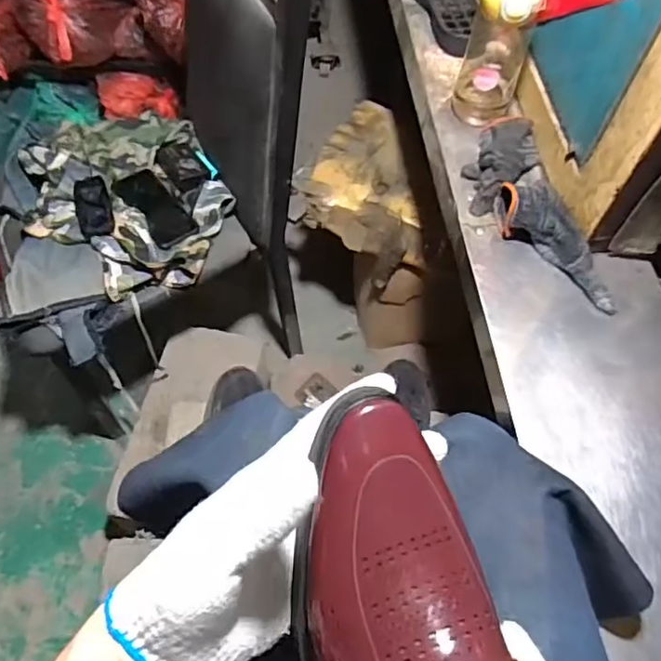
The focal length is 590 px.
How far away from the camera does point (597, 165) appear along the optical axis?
63.6 cm

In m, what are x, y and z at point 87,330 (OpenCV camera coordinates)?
(-0.375, 0.000, 0.898)

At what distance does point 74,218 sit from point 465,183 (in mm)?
645

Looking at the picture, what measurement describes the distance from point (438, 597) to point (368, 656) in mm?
43

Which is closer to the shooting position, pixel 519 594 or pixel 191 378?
pixel 519 594

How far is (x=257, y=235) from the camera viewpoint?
3.384 feet

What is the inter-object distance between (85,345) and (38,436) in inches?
20.71

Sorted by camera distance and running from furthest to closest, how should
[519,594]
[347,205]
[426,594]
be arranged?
[347,205] → [519,594] → [426,594]

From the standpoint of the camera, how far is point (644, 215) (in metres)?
0.643

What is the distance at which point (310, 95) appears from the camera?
2.020 m

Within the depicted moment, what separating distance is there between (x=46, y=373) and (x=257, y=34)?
3.558 feet

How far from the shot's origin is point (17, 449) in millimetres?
1281

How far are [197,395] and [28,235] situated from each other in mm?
410

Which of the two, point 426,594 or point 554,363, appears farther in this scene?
point 554,363

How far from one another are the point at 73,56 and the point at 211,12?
2.039ft

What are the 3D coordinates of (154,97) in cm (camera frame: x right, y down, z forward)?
(-44.4, -59.0, 146.0)

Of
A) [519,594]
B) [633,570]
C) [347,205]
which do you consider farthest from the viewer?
[347,205]

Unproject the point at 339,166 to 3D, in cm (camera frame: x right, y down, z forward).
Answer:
(1.7, -31.6, 112.9)

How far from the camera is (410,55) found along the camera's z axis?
89.3 cm

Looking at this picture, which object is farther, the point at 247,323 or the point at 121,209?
the point at 247,323

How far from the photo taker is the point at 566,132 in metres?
0.697

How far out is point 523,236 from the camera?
0.696m

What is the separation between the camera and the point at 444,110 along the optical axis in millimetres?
827
